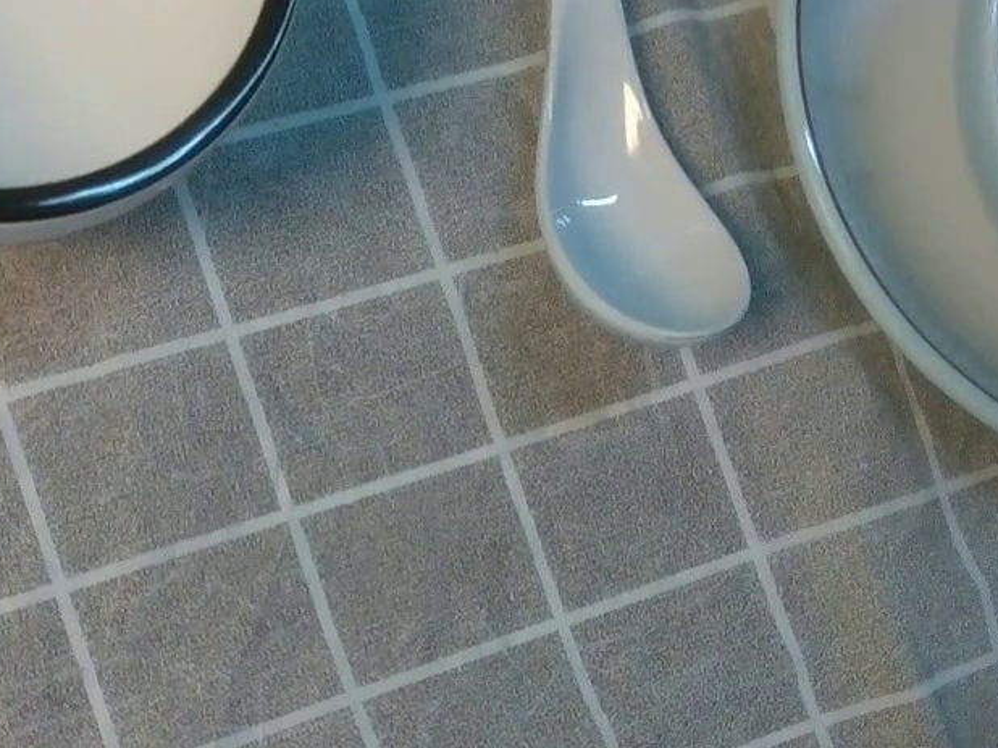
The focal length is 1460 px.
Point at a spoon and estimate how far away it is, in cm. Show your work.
Location: (648, 260)
Opposite edges: (551, 31), (681, 341)
Size in the image = √((681 − 551)² + (341 − 31)²) = 336 px
True size ≈ 7.5 cm
Distance = focal length × true size / size in the image = 1460 × 7.5 / 336 = 32.6 cm
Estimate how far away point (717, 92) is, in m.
0.334
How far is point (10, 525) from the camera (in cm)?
28.5
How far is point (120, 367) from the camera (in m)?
0.294
